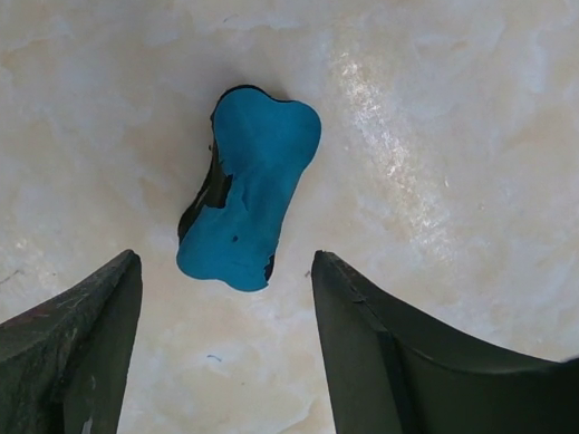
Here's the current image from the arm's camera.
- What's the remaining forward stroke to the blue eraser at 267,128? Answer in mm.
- That'd be 39 millimetres.
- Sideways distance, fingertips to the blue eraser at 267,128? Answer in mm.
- Probably 12 millimetres right.
